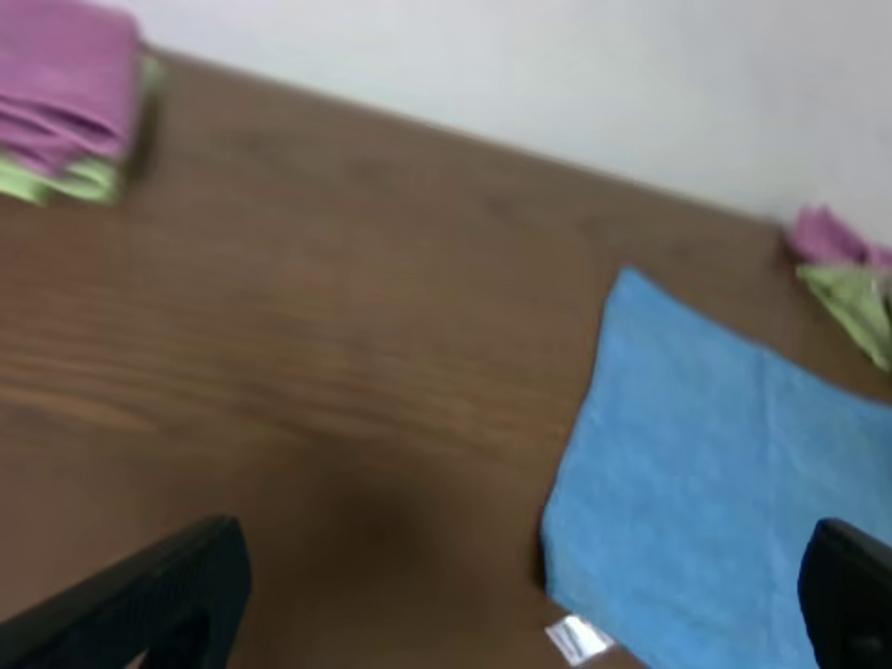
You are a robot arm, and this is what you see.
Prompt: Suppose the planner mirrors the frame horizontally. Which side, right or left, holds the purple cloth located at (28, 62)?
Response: right

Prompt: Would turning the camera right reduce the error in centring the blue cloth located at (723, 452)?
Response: yes

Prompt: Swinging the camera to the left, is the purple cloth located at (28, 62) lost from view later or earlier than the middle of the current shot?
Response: later

